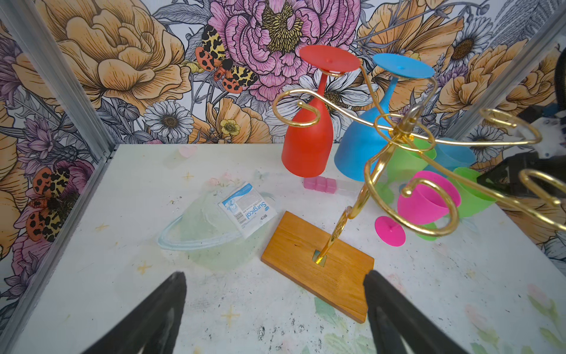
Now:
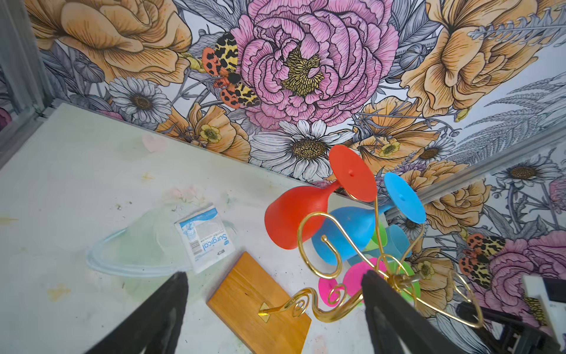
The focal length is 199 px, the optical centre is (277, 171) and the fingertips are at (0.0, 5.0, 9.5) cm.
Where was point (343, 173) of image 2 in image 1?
[320, 62]
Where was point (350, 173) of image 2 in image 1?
[328, 61]
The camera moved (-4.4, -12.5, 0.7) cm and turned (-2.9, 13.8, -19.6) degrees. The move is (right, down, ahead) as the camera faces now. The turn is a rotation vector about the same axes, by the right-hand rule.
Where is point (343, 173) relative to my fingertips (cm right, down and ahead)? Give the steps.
In image 1: (320, 62)
Lens distortion: small
With the camera's turn undone = (320, 62) rotated by (2.9, -13.8, 19.6) degrees = (308, 66)
Parallax in y = 66 - 173 = -107 px
Pixels from centre = 66 - 171 = -105 px
Depth = (focal length * move down - pixels from centre * move ahead) / parallax = (199 * (-12.5) - (-105) * 0.7) / (-107) = (-2487.5 - (-73.5)) / (-107) = -2414 / (-107) = 22.6 cm
Right of the camera = (x - centre x) * depth / focal length = (343 - 277) * 22.6 / 199 = 7.5 cm
Down from the camera = (y - centre y) * depth / focal length = (173 - 171) * 22.6 / 199 = 0.2 cm
Offset = (right, down, depth) - fingertips = (7.5, 0.2, 22.6) - (0.0, 5.0, 9.5) = (7.5, -4.8, 13.1) cm
Between the fingers? no
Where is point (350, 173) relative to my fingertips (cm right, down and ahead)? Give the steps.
In image 1: (328, 61)
Lens distortion: small
With the camera's turn undone = (328, 61) rotated by (2.9, -13.8, 19.6) degrees = (315, 69)
Parallax in y = 69 - 173 = -104 px
Pixels from centre = 69 - 171 = -102 px
Depth = (focal length * move down - pixels from centre * move ahead) / parallax = (199 * (-12.5) - (-102) * 0.7) / (-104) = (-2487.5 - (-71.4)) / (-104) = -2416.1 / (-104) = 23.2 cm
Right of the camera = (x - centre x) * depth / focal length = (350 - 277) * 23.2 / 199 = 8.5 cm
Down from the camera = (y - centre y) * depth / focal length = (173 - 171) * 23.2 / 199 = 0.2 cm
Offset = (right, down, depth) - fingertips = (8.5, 0.2, 23.2) - (0.0, 5.0, 9.5) = (8.5, -4.8, 13.7) cm
Between the fingers? no
